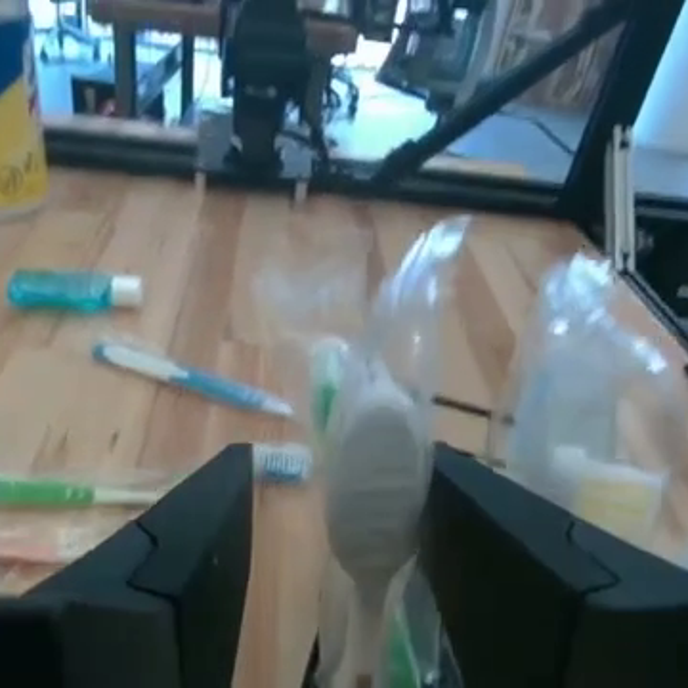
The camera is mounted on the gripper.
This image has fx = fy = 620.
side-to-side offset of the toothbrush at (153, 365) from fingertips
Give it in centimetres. left: 9.2
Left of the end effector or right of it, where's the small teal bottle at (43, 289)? left
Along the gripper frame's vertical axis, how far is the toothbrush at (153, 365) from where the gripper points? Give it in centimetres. down: 8.7
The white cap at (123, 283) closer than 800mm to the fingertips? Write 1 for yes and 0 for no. 1
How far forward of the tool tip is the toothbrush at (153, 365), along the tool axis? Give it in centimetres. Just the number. 26.5
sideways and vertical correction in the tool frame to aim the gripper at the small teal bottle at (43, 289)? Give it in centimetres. left: 17.8, down: 5.2
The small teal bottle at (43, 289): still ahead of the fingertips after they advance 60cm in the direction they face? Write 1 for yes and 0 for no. 0
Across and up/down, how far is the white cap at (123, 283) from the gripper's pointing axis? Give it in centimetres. left: 12.5, down: 5.1
